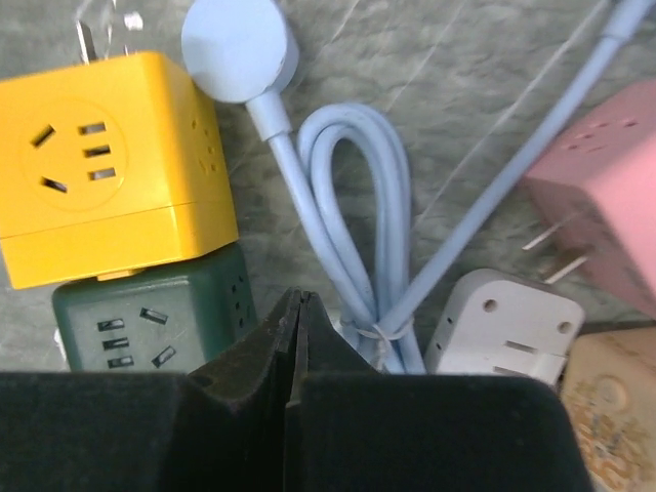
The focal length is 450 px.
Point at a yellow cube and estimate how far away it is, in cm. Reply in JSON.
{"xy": [97, 135], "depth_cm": 12.2}
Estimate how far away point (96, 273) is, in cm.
12.7
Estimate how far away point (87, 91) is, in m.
0.121
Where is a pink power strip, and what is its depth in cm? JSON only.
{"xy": [634, 179], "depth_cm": 12.8}
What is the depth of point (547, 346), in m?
0.189
